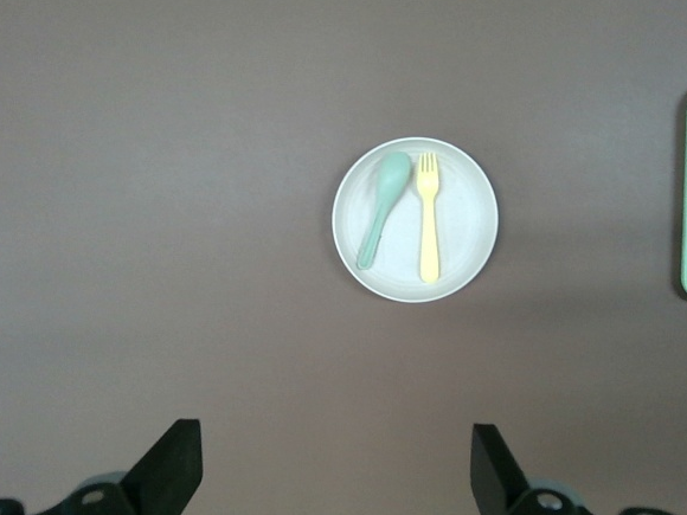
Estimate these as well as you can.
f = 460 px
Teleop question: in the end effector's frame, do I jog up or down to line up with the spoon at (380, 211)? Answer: You'd move up.
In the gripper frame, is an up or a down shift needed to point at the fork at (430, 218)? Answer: It's up in the gripper's frame.
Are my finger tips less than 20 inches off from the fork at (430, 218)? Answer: Yes.
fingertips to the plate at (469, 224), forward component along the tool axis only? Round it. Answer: Approx. 16 inches.
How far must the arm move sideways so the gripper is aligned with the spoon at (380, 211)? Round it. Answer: 1 inch to the right.
